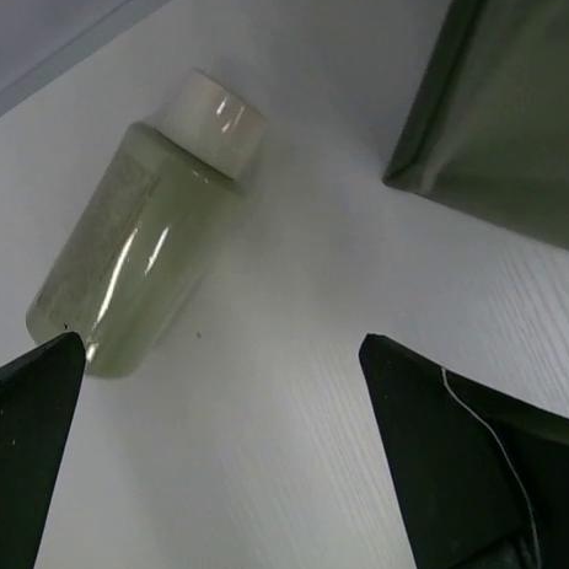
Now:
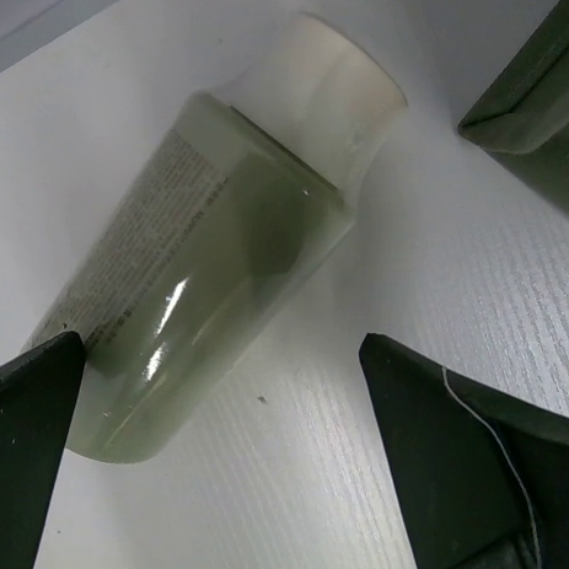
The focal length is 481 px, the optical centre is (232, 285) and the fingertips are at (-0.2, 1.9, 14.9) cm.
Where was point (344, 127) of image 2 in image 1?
[228, 139]
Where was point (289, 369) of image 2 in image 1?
[219, 311]
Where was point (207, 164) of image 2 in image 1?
[145, 169]
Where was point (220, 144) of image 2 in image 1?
[151, 155]
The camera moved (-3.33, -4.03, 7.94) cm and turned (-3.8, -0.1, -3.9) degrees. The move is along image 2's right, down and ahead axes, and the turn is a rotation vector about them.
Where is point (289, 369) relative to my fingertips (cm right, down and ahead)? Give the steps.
In image 1: (219, 311)
Lens distortion: small
Without the rotation = (219, 311) rotated by (3.8, 0.1, 3.9) degrees = (219, 278)
Parallax in y = 278 - 369 = -91 px
Pixels from centre = 278 - 285 = -7 px
Depth = (focal length * move down - pixels from centre * move ahead) / parallax = (481 * (-4.03) - (-7) * 7.94) / (-91) = (-1938.43 - (-55.58)) / (-91) = -1882.85 / (-91) = 20.7 cm
Right of the camera = (x - centre x) * depth / focal length = (289 - 232) * 20.7 / 481 = 2.5 cm
Down from the camera = (y - centre y) * depth / focal length = (369 - 285) * 20.7 / 481 = 3.6 cm
Offset = (right, down, depth) - fingertips = (2.5, 3.6, 20.7) - (-0.2, 1.9, 14.9) = (2.7, 1.7, 5.8) cm
Between the fingers? no
